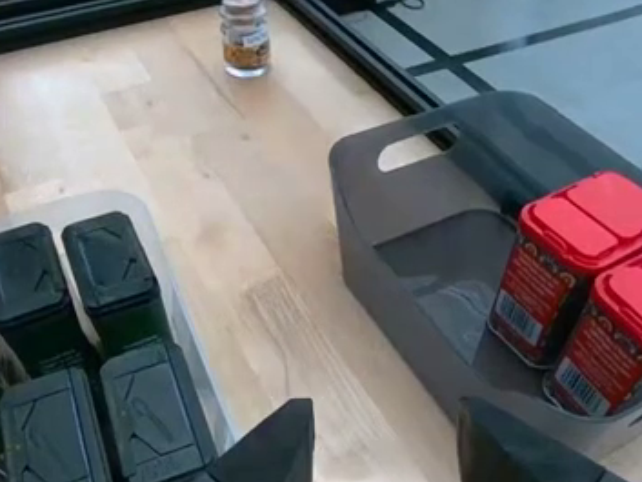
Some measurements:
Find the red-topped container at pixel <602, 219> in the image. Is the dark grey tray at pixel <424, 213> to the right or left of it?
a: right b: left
b

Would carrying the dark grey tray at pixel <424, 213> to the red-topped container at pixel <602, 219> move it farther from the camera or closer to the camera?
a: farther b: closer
b

